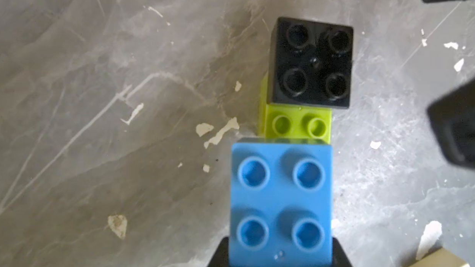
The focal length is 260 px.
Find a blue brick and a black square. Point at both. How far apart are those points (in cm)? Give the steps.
Blue brick: at (281, 240), depth ≈ 7.6 cm
Black square: at (311, 53), depth ≈ 11.1 cm
Gap in the image plane ≈ 6.1 cm
Depth gap = 11.1 - 7.6 = 3.5 cm
Straight-line distance = √(gap in the image plane² + depth gap²) = √(6.1² + 3.5²) = 7.0 cm
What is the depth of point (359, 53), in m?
0.164
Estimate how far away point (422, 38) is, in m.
0.171
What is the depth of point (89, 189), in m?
0.138
